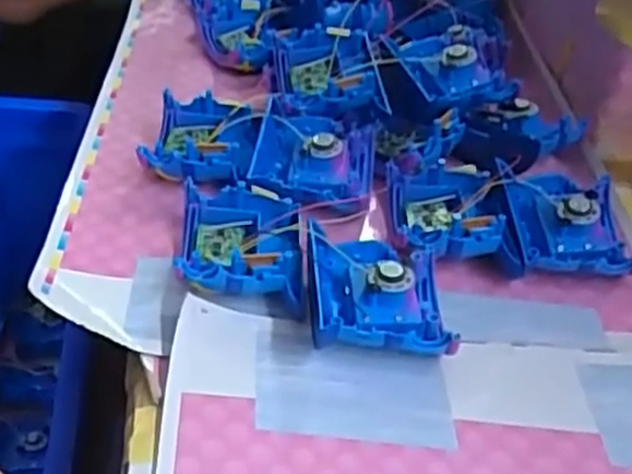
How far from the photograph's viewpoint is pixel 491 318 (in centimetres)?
52.5

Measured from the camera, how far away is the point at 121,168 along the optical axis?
0.578 m

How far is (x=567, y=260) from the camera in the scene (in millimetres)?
542

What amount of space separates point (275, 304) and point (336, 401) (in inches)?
3.01

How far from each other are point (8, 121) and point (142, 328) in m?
0.443

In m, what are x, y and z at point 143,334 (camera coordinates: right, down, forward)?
(-0.102, 0.057, 0.457)

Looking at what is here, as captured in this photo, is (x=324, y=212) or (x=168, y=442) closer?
(x=168, y=442)

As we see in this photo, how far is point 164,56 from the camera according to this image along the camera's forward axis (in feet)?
2.374

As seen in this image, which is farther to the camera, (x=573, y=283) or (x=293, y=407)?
(x=573, y=283)

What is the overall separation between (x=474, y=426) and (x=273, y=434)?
0.113m

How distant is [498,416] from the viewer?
0.458 m

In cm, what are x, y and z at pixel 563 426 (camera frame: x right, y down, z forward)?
(13.6, 10.5, 46.2)

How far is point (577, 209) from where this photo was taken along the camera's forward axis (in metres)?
0.551

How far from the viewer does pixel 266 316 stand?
48.2 cm

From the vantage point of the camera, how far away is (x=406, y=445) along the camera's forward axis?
1.420ft

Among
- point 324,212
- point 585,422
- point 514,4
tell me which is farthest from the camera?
point 514,4

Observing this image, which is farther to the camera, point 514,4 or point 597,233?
point 514,4

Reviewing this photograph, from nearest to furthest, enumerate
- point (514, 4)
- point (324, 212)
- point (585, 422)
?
point (585, 422) → point (324, 212) → point (514, 4)

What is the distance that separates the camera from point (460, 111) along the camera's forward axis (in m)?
0.605

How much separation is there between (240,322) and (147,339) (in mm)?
56

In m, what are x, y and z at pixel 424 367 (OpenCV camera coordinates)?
(0.061, 0.076, 0.474)

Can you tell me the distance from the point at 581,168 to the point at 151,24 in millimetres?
418

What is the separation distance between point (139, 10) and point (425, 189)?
1.243 ft
